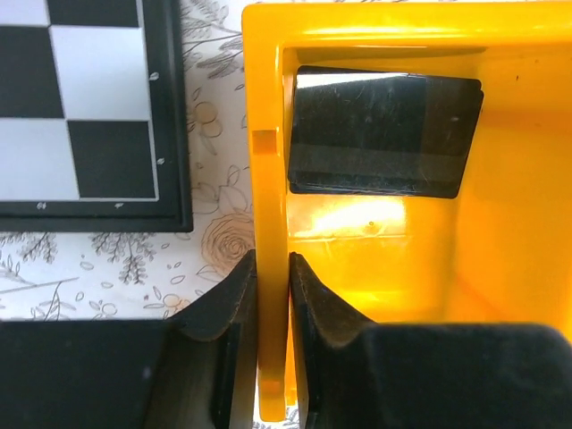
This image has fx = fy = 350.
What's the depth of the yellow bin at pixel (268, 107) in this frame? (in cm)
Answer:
9.7 cm
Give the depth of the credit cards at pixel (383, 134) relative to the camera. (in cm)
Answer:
16.0 cm
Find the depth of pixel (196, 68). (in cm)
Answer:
16.3 cm
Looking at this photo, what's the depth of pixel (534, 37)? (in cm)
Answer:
9.2 cm
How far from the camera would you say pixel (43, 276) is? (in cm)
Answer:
19.4 cm
